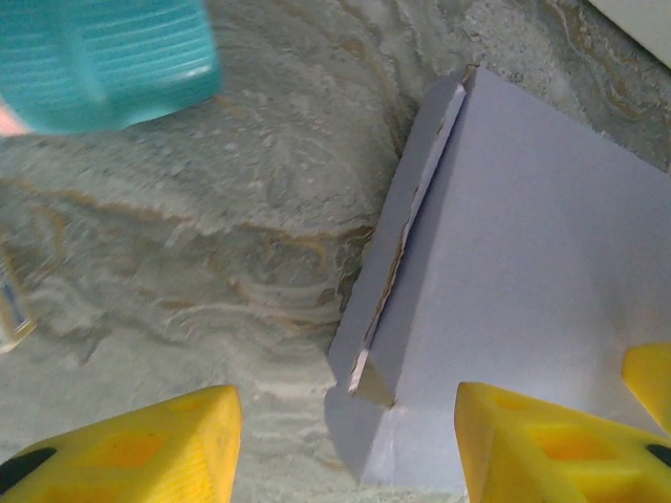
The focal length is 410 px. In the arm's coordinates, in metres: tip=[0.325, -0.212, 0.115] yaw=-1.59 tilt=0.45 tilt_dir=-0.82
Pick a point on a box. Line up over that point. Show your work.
Box: pixel (516, 271)
Going straight down, the gripper lands at: (274, 301)
Error right in the image ≈ 0.089 m
Error up in the image ≈ 0.017 m
Image right, in the arm's axes = (cos(yaw), sin(yaw)) = (cos(-1.59), sin(-1.59)) = (-0.019, -1.000)
Image up, in the arm's axes = (-sin(yaw), cos(yaw)) = (1.000, -0.019)
Move = error right · image right + error up · image up = 0.089 · (-0.019, -1.000) + 0.017 · (1.000, -0.019) = (0.015, -0.089) m
Target = tip + move = (0.325, -0.212) + (0.015, -0.089) = (0.340, -0.301) m
Distance to move = √(0.015² + (-0.089)²) = 0.090 m
Lined up before moving (within 0.02 m)? 0.090 ≥ 0.02, so no
